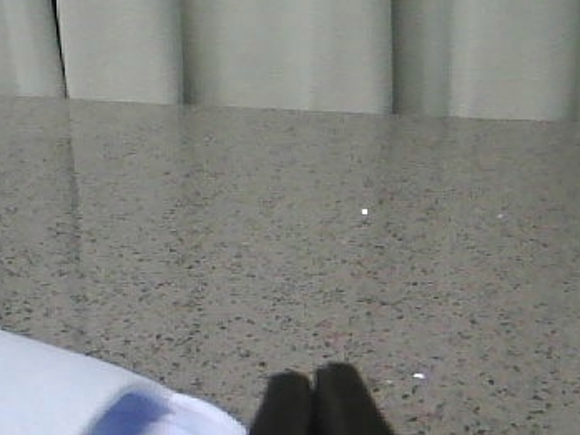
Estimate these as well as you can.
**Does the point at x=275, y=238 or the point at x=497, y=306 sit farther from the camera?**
the point at x=275, y=238

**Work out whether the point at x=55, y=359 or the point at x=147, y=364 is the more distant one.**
the point at x=147, y=364

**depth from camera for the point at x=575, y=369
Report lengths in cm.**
about 30.0 cm

